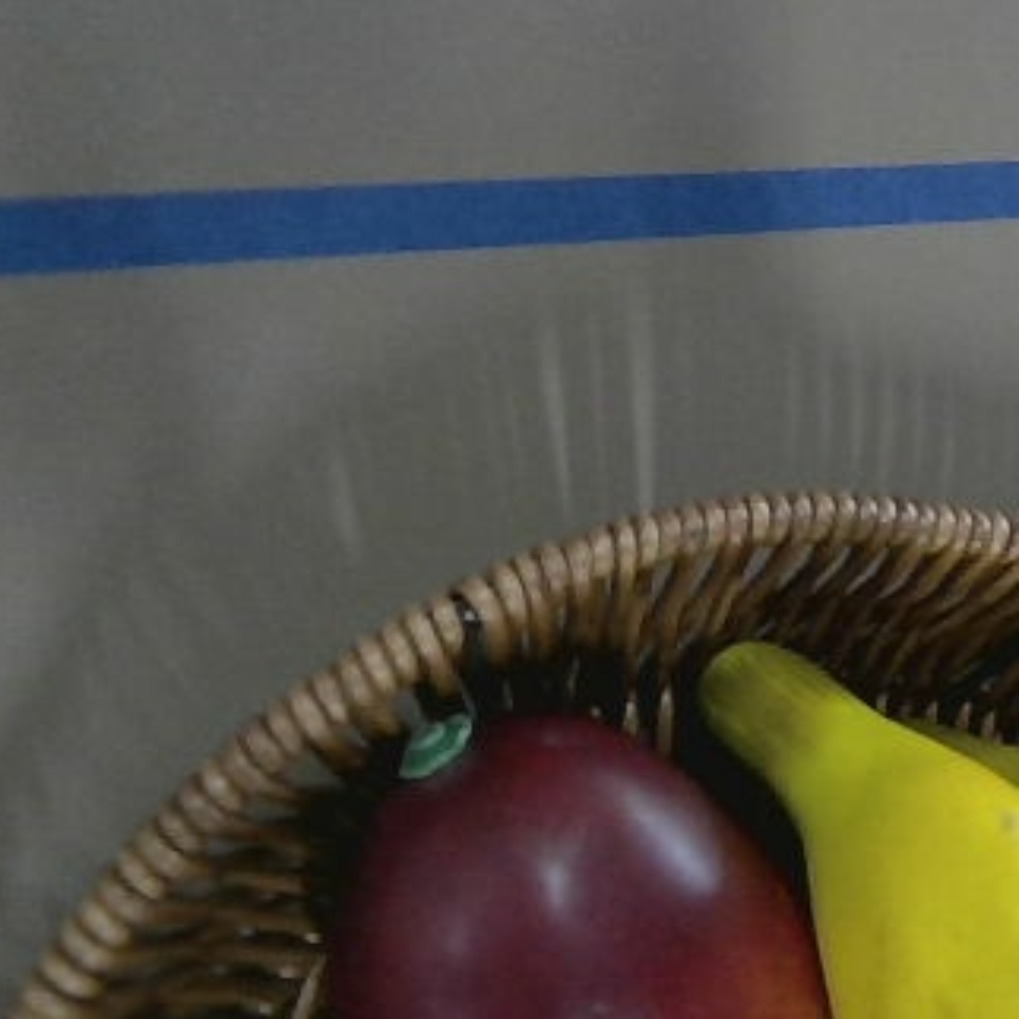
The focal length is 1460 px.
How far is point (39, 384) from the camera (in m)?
0.19
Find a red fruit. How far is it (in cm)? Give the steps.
Location: (577, 992)
Opposite edges: (333, 962), (814, 962)
Size in pixels = 814 - 333 = 481 px
Real size ≈ 5.9 cm
Distance = focal length · real size / size in pixels = 1460 · 5.9 / 481 = 17.9 cm
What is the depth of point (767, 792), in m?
0.20
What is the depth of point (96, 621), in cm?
19.9
